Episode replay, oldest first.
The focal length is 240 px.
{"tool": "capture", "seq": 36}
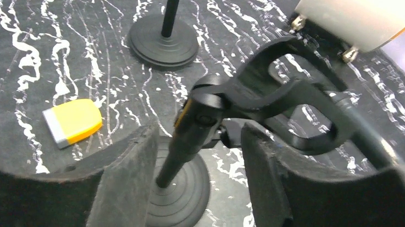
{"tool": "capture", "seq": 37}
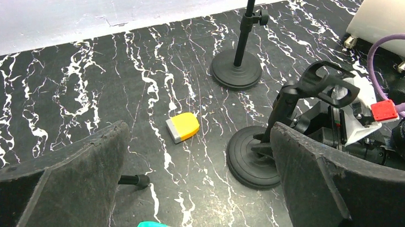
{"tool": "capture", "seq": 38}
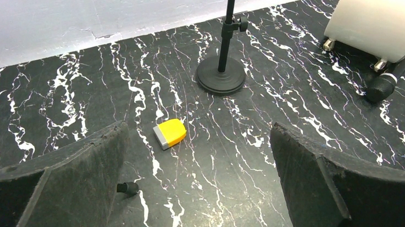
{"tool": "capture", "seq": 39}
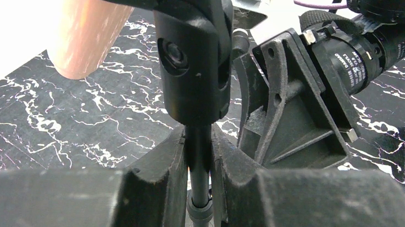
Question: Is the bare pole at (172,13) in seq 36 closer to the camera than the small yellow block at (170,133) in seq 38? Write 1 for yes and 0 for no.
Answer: 1

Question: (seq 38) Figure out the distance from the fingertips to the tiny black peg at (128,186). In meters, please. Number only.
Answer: 0.271

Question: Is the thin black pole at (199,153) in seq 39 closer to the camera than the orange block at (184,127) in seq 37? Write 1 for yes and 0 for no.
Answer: 1

